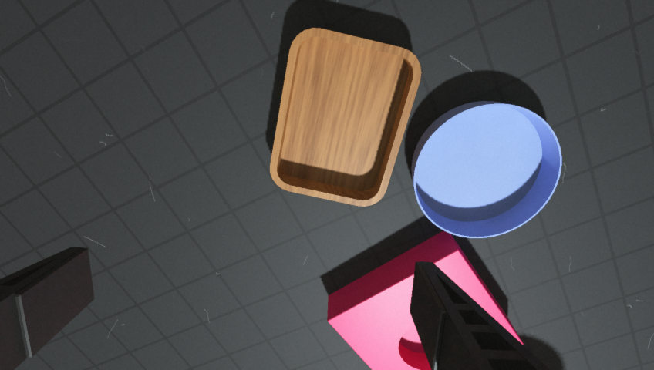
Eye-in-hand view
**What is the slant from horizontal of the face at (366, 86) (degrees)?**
Around 0 degrees

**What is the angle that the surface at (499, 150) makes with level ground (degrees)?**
Around 0 degrees

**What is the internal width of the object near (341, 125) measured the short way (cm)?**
Around 7 cm

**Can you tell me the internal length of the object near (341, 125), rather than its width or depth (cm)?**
Around 9 cm

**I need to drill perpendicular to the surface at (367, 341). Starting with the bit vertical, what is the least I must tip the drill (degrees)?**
Around 0 degrees

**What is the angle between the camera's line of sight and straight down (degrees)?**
Around 23 degrees

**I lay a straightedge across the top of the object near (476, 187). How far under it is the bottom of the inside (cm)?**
Around 2 cm

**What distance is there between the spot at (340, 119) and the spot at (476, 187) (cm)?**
Around 11 cm

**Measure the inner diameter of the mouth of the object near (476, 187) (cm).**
Around 9 cm

